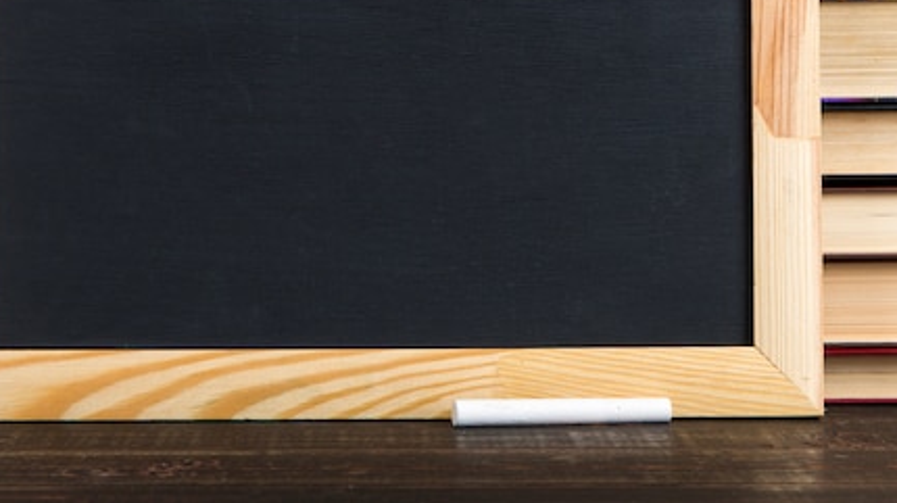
Depth estimate for the white chalk, please. In inches, please. Reply in plain English.

Roughly 27.2 inches from the viewpoint.

What's the z-distance of the chalkboard at (366, 99) from the camera, in inches? Reply in plain English.

Depth: 27.7 inches.

Pixel (165, 272) is how far from the camera, in inches? Reply in plain English.

Estimated at 27.6 inches.

